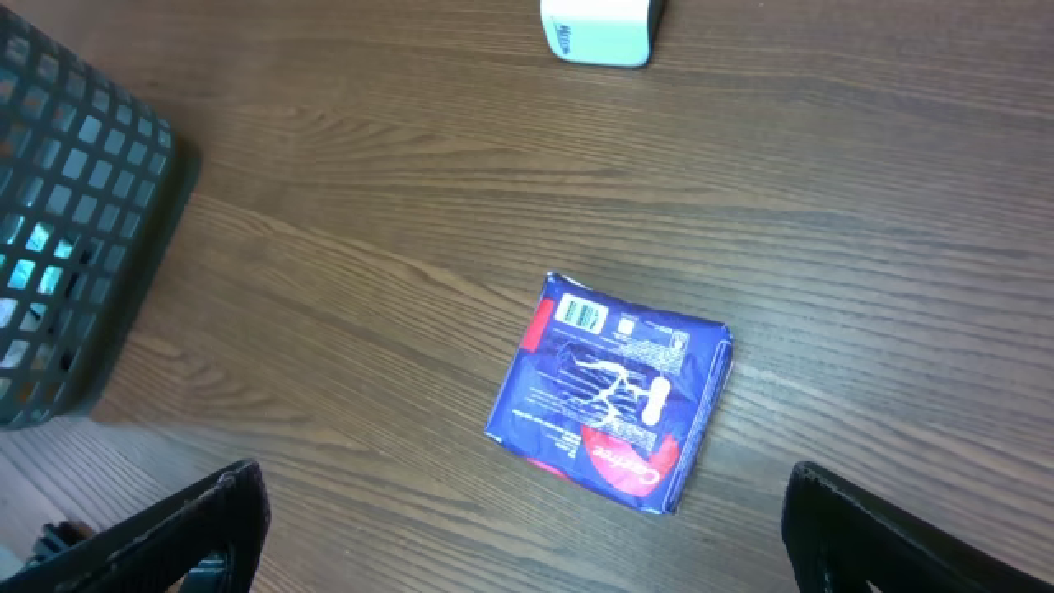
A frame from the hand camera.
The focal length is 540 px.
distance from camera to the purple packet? 13.0 inches
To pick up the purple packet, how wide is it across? 4.9 inches
